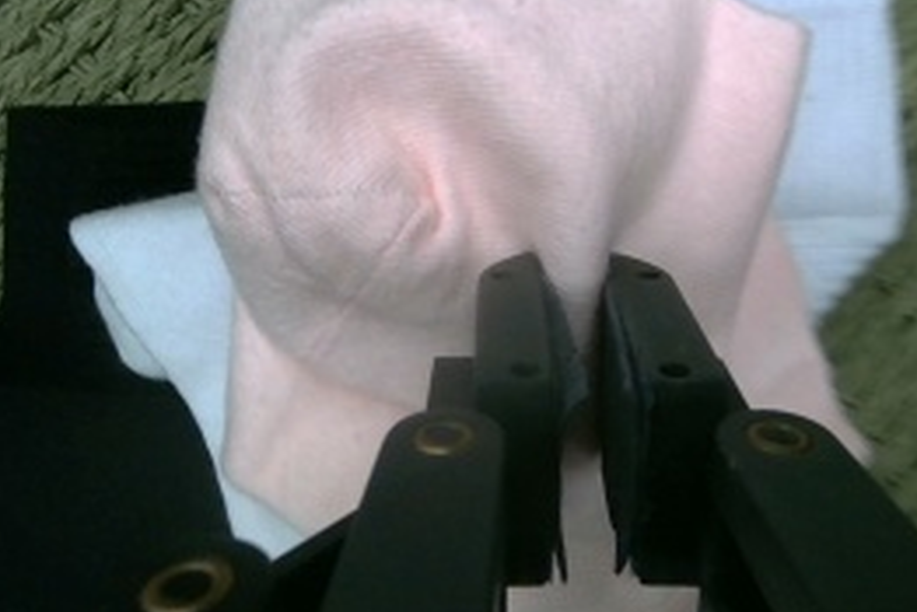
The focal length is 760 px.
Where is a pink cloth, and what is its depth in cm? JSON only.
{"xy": [498, 96], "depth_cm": 9.3}
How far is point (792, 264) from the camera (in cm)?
12.1
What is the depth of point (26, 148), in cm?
14.4
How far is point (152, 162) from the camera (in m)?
0.148
